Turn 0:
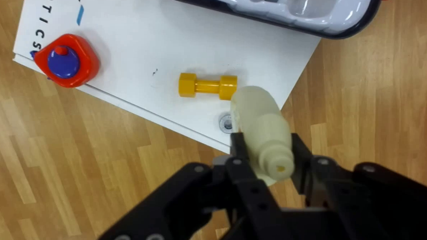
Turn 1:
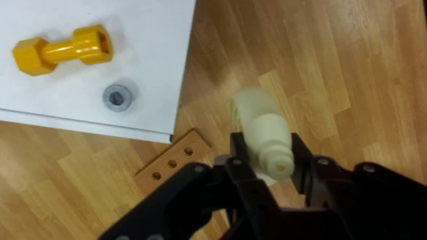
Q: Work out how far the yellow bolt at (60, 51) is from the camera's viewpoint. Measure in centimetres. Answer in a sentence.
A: From the viewpoint of this photo, the yellow bolt at (60, 51) is 20.6 centimetres away.
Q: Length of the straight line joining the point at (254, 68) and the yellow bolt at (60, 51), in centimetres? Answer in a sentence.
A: The point at (254, 68) and the yellow bolt at (60, 51) are 21.9 centimetres apart.
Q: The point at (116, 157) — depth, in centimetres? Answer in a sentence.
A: Along the camera's viewing axis, the point at (116, 157) is 37.4 centimetres out.
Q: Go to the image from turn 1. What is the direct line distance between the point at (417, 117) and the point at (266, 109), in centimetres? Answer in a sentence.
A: The distance separating the point at (417, 117) and the point at (266, 109) is roughly 33.4 centimetres.
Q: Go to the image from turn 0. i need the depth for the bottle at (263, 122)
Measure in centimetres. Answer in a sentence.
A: The scene depth at the bottle at (263, 122) is 15.1 centimetres.
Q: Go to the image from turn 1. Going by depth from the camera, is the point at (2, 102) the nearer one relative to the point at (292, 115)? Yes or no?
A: yes
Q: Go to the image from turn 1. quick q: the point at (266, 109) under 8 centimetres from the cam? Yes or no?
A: no
